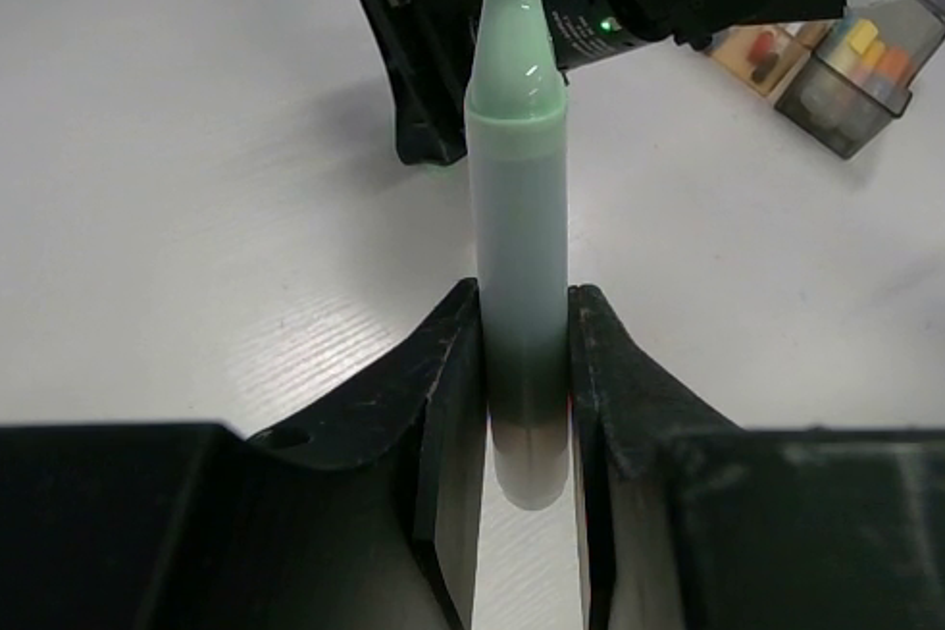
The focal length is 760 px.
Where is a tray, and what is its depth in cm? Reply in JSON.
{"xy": [867, 62], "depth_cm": 59.4}
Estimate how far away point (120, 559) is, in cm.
3.1
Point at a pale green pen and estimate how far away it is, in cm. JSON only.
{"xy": [518, 185], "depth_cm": 10.2}
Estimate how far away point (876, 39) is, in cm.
61.3
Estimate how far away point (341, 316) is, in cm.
40.8
